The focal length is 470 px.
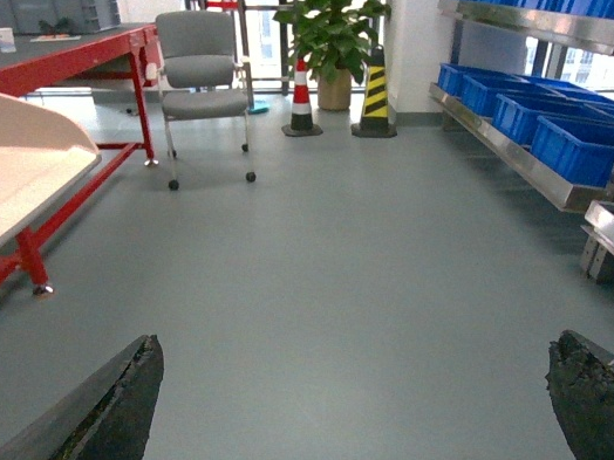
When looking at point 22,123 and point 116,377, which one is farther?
point 22,123

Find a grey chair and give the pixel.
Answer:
[204, 67]

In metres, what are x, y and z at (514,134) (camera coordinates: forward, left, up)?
(2.257, -1.004, 0.465)

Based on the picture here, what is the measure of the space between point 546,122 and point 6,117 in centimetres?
211.1

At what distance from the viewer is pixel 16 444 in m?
0.07

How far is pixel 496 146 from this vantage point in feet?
7.96

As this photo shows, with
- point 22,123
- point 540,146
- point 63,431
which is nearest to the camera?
point 63,431

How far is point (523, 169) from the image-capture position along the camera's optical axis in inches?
84.12

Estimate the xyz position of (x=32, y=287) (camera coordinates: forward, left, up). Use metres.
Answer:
(1.872, 1.105, -0.232)

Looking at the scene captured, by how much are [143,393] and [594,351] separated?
8.6 centimetres

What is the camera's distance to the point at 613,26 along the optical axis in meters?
1.54

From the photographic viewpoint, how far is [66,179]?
1.087 ft

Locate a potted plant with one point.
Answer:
(333, 15)

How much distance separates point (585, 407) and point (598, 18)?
6.459 ft

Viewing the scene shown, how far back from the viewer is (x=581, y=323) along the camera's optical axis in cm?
164.3

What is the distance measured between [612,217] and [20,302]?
2161mm

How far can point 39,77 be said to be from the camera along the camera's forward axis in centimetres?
178.2

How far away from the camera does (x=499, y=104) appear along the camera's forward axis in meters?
2.47
